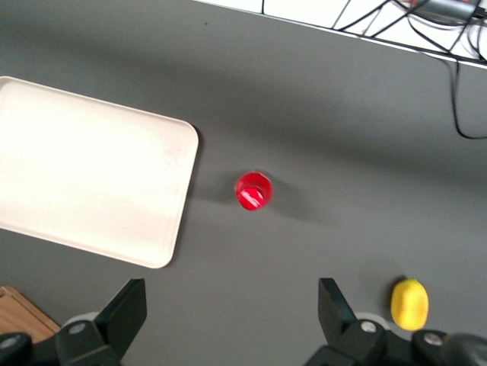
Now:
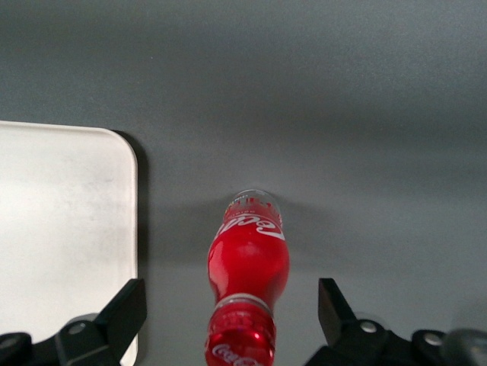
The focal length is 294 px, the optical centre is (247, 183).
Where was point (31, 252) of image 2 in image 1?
[124, 184]
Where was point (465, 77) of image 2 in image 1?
[379, 129]
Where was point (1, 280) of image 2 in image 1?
[102, 197]
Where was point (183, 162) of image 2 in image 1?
[222, 148]
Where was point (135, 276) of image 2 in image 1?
[181, 208]
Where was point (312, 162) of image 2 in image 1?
[292, 160]
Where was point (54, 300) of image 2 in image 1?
[129, 215]
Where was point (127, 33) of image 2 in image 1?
[207, 75]
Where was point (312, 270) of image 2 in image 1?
[283, 222]
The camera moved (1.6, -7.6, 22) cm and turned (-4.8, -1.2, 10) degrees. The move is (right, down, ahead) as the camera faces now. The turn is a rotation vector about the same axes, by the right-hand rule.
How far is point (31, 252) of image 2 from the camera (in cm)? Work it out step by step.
Match in image 1: (124, 184)
Lens distortion: small
Without the rotation = (124, 184) rotated by (4.8, 1.2, -10) degrees = (131, 180)
Parallax in x = 131 − 31 = 100 px
Pixels from centre = 131 − 247 = -116 px
Depth = (focal length × move right − pixels from centre × move ahead) / parallax = (294 × 1.6 − (-116) × 22) / 100 = (470.4 − (-2552)) / 100 = 3022.4 / 100 = 30.2 cm
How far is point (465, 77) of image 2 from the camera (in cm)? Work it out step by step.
Match in image 1: (379, 129)
Lens distortion: small
Without the rotation = (379, 129) rotated by (4.8, 1.2, -10) degrees = (376, 79)
Parallax in x = 376 − 465 = -89 px
Pixels from centre = 376 − 247 = 129 px
Depth = (focal length × move right − pixels from centre × move ahead) / parallax = (294 × 1.6 − 129 × 22) / (-89) = (470.4 − 2838) / (-89) = -2367.6 / (-89) = 26.6 cm
